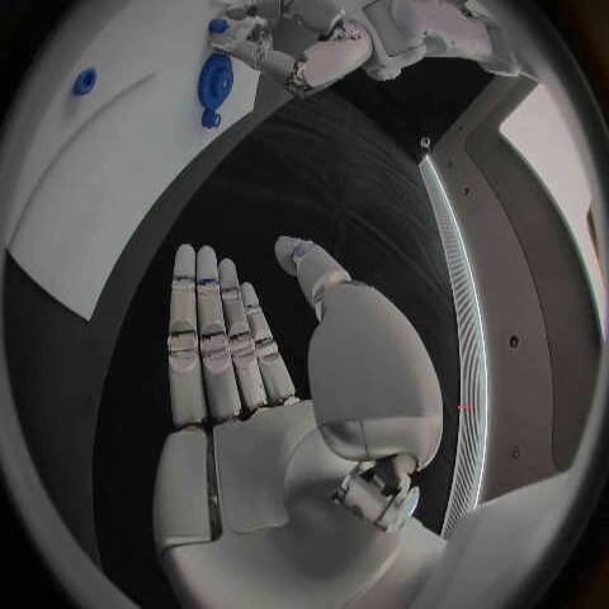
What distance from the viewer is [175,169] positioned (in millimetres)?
148

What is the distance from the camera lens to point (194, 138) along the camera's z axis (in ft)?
0.503
